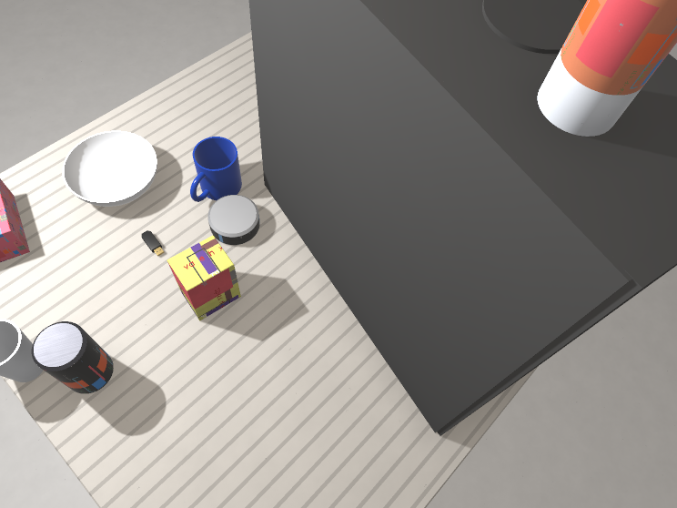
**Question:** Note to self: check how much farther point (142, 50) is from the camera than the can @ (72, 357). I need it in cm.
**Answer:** 155.6

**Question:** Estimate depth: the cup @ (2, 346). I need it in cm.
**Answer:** 74.0

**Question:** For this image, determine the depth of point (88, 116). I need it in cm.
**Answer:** 202.4

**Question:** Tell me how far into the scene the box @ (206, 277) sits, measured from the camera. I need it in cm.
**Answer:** 73.7

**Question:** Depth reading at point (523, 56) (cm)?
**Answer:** 41.4

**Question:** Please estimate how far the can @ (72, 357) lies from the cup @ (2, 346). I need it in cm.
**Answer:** 15.8

